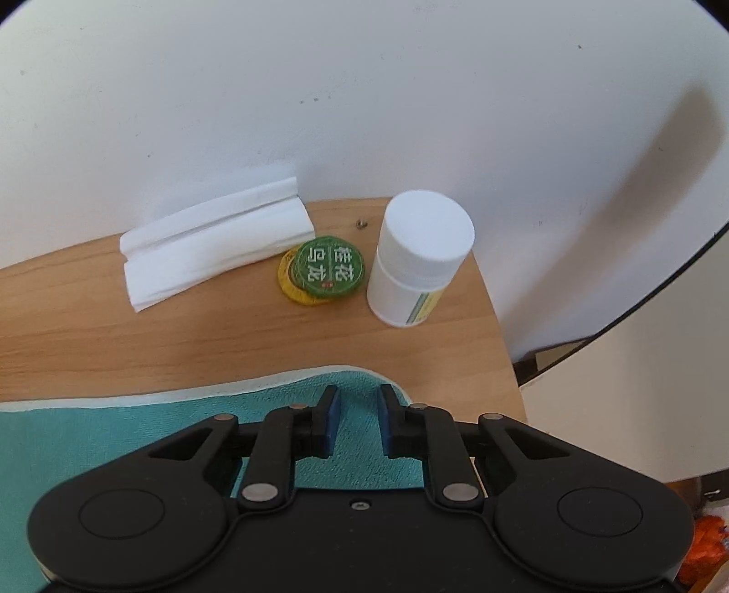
How wide is the green round tin near (326, 272) from the gripper's point of view?
(A) 0.9 in (B) 1.7 in (C) 0.2 in (D) 0.4 in
(B) 1.7 in
Tell me the width of the white pill bottle near (417, 260) in the real world.
(A) 0.8 in (B) 2.9 in (C) 5.7 in (D) 1.5 in
(D) 1.5 in
Which sits closer to the camera, the white pill bottle near (417, 260) or the green round tin near (326, 272), in this frame?
(A) the white pill bottle (B) the green round tin
(A) the white pill bottle
